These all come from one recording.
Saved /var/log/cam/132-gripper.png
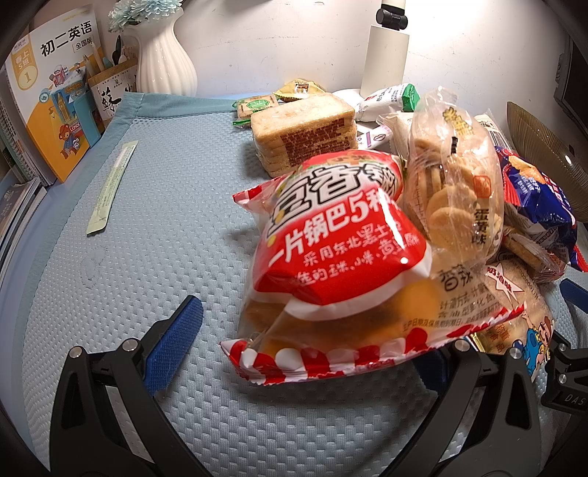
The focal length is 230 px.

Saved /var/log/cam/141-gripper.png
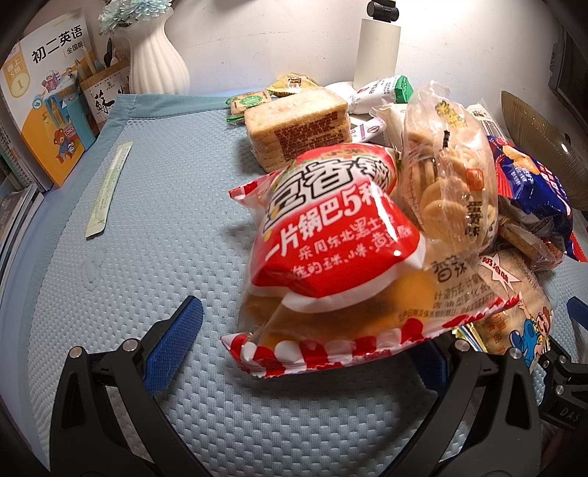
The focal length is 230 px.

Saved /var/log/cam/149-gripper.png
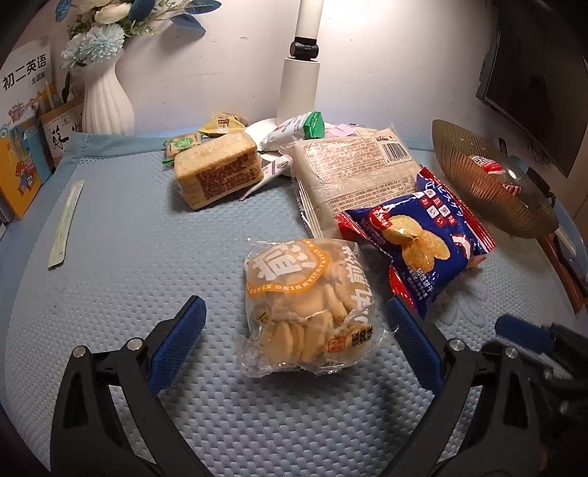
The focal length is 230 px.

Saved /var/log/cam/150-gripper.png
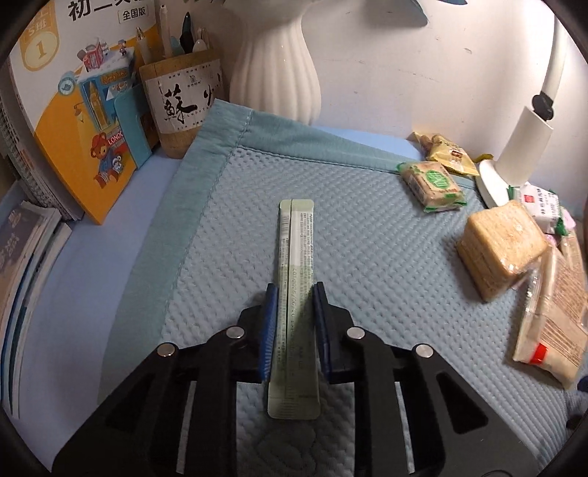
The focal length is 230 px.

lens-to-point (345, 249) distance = 14.4 cm
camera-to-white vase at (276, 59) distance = 14.6 cm
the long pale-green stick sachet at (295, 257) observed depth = 13.6 cm
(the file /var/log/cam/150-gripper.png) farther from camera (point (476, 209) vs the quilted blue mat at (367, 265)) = point (476, 209)
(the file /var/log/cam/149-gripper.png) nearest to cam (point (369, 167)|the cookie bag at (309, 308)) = the cookie bag at (309, 308)
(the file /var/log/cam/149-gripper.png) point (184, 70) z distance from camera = 25.4 cm
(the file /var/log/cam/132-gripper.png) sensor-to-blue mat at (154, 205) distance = 15.1 cm
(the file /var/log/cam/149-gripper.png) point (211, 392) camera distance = 9.6 cm
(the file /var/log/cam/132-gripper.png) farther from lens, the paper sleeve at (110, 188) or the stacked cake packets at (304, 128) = the paper sleeve
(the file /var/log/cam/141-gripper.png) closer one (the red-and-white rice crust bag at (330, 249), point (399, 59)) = the red-and-white rice crust bag at (330, 249)
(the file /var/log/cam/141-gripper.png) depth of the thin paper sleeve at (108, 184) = 16.1 cm
